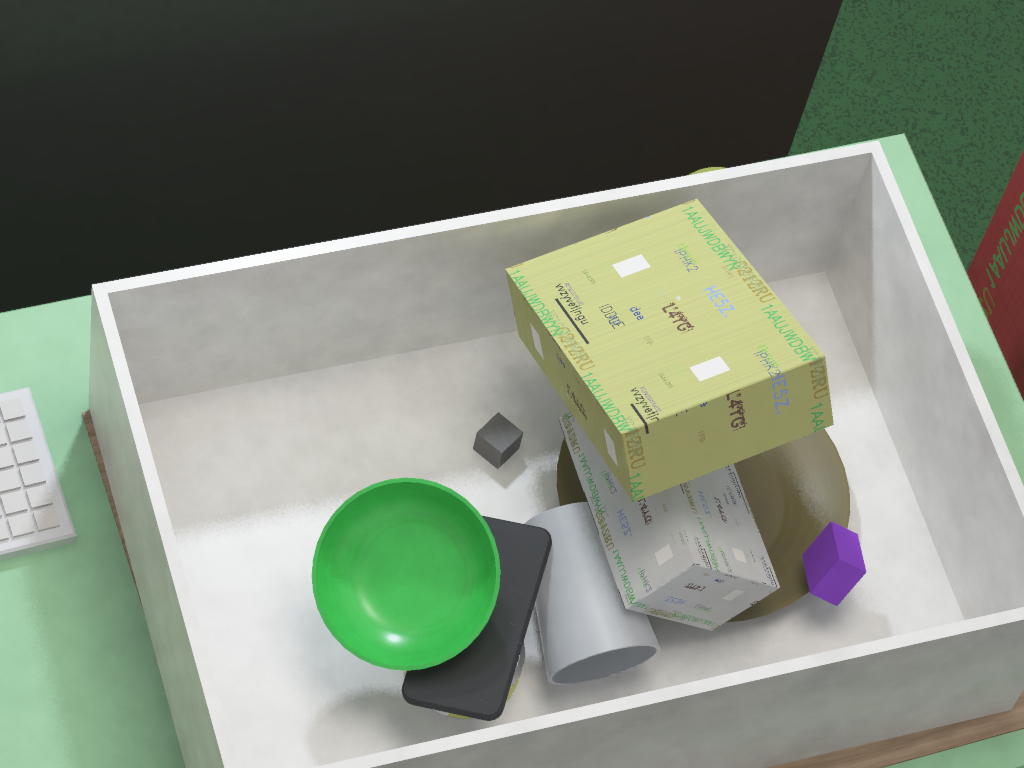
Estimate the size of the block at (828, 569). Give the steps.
Real size ≈ 5.6 cm
Edge pixels: (810, 592), (857, 536)
Size in the image = √((857 − 810)² + (592 − 536)²) = 73 px
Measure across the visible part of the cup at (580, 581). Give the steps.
Real size ≈ 13.4 cm
Edge pixels: (559, 507), (607, 676)
Size in the image = √((607 − 559)² + (676 − 507)²) = 176 px
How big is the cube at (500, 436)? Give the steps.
Real size ≈ 3.3 cm
Edge pixels: (484, 457), (512, 423)
Size in the image = √((512 − 484)² + (457 − 423)²) = 44 px
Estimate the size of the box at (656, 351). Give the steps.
Real size ≈ 17.4 cm
Edge pixels: (556, 390), (782, 303)
Size in the image = √((782 − 556)² + (390 − 303)²) = 242 px
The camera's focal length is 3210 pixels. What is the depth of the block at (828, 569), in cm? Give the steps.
Depth = focal length × real size / size in the image = 3210 × 5.6 / 73 = 246.2 cm
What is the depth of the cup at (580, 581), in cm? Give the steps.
Depth = focal length × real size / size in the image = 3210 × 13.4 / 176 = 244.4 cm
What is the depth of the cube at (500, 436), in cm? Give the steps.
Depth = focal length × real size / size in the image = 3210 × 3.3 / 44 = 240.8 cm
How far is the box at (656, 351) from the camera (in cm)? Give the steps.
Depth = focal length × real size / size in the image = 3210 × 17.4 / 242 = 230.8 cm
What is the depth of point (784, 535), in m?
2.406
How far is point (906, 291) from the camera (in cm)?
238.2
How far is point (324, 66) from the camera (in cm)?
256.5
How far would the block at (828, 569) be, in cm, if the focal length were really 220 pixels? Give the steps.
Depth = focal length × real size / size in the image = 220 × 5.6 / 73 = 16.9 cm
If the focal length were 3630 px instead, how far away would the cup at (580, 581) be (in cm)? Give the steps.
Depth = focal length × real size / size in the image = 3630 × 13.4 / 176 = 276.4 cm
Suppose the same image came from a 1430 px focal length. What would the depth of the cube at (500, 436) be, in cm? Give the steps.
Depth = focal length × real size / size in the image = 1430 × 3.3 / 44 = 107.2 cm
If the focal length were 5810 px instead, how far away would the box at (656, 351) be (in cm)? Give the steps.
Depth = focal length × real size / size in the image = 5810 × 17.4 / 242 = 417.7 cm
